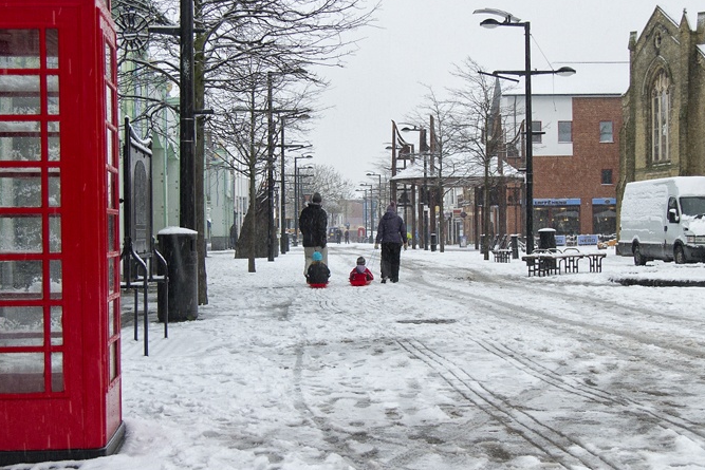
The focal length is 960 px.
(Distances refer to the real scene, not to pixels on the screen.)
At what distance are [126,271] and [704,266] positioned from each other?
18145 mm

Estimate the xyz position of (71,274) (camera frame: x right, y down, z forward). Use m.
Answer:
(-1.48, 0.21, 5.09)

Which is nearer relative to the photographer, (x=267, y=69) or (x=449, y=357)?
(x=449, y=357)

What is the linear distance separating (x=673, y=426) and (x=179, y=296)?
805 cm

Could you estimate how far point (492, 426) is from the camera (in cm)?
607

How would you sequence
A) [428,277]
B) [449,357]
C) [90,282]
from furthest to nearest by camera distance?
1. [428,277]
2. [449,357]
3. [90,282]

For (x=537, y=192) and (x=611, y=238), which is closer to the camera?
(x=611, y=238)

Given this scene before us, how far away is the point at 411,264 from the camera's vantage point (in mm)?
32809

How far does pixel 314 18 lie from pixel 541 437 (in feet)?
36.0

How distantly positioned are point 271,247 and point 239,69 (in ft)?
61.3

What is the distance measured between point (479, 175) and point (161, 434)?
1697 inches

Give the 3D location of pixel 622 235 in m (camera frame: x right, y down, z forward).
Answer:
(9.02, 0.00, 31.97)

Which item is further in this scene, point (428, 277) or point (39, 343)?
point (428, 277)

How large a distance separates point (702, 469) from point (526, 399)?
2153 mm

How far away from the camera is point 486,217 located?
3826 centimetres

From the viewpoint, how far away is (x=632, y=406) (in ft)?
21.9

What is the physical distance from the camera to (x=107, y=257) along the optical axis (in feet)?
17.4

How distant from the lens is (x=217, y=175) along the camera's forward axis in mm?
55008

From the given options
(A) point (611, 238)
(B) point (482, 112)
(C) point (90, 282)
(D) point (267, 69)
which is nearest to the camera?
(C) point (90, 282)

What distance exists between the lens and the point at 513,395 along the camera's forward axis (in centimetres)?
716

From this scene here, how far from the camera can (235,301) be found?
54.3 ft

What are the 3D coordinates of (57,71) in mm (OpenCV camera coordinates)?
(-1557, -866, 5076)

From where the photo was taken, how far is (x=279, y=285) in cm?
2100
